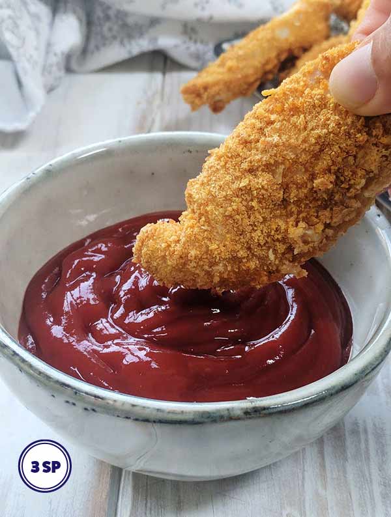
The distance from the camera to the spot at pixel 296,330 exceeds that to the spot at pixel 264,414 by 0.042 m.
In this image, the depth of the breaded chicken strip @ 275,189 is roughly 0.227 m.
The spot at pixel 274,159 has a depth from the camera of 0.224 m.
distance from the breaded chicken strip @ 275,189 to the spot at pixel 274,159 is roughly 0.007 m
Between the spot at pixel 296,330 and the spot at pixel 343,309, the distance is 0.022 m.
The spot at pixel 343,309 lies at roughly 0.256 m from the camera.
